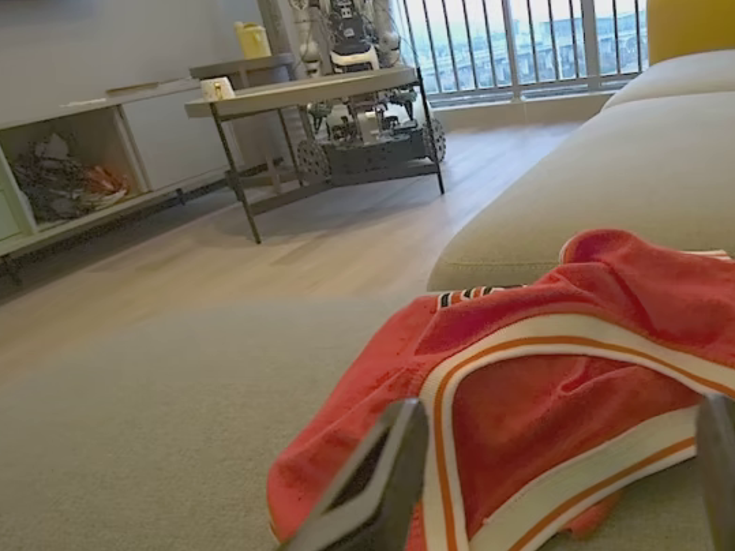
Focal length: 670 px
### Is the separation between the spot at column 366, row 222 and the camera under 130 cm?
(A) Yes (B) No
B

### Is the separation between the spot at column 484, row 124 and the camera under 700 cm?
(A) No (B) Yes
B

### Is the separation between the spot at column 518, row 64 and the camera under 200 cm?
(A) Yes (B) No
B

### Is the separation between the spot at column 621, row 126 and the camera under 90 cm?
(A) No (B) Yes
A

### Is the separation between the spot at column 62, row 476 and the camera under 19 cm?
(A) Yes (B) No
B

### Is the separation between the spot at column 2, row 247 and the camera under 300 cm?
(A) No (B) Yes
B

